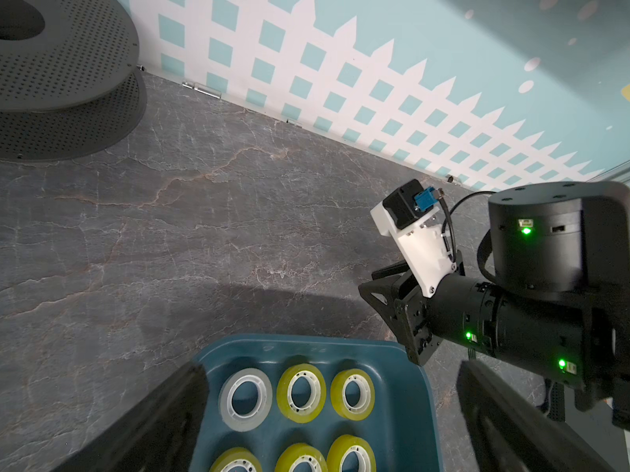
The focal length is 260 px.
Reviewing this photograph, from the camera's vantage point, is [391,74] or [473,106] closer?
[391,74]

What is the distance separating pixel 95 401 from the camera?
22.5 cm

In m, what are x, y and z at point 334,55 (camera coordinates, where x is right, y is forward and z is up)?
(0.029, 0.370, 0.243)

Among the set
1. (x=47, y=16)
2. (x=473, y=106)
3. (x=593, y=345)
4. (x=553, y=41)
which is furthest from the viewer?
(x=473, y=106)

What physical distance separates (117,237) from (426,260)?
0.300m

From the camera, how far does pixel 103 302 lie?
0.250 meters

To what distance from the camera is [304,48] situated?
1.192 feet

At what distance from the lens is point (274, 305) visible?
310 mm

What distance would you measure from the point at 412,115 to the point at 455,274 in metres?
0.311

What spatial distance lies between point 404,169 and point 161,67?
43.0 cm

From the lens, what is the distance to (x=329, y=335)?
32.4 centimetres

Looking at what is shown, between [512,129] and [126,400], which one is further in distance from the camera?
[512,129]

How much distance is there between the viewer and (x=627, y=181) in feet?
1.815

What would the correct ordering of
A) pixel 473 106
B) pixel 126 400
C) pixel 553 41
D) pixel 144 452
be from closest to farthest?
pixel 144 452, pixel 126 400, pixel 553 41, pixel 473 106

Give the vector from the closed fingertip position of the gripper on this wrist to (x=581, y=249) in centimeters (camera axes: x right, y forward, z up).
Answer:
(14.5, 4.4, 4.1)

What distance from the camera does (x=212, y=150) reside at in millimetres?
351

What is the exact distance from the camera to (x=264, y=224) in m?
0.343

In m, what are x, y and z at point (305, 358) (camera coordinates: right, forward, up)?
(-0.010, 0.298, -0.127)

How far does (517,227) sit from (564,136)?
1.728ft

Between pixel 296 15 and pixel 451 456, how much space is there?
556 millimetres

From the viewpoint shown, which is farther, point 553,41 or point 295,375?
point 553,41

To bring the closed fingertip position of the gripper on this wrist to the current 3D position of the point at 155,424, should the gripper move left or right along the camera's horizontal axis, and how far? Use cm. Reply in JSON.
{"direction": "left", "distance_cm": 4.7}

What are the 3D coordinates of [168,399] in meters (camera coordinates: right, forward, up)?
(-0.042, 0.079, -0.044)

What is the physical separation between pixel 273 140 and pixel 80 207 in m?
0.239

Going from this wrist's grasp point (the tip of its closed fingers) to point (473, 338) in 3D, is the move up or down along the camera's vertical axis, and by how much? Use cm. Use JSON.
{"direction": "down", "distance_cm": 2.8}

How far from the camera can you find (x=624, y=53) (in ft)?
1.162

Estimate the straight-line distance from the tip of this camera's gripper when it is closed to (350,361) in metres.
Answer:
0.244
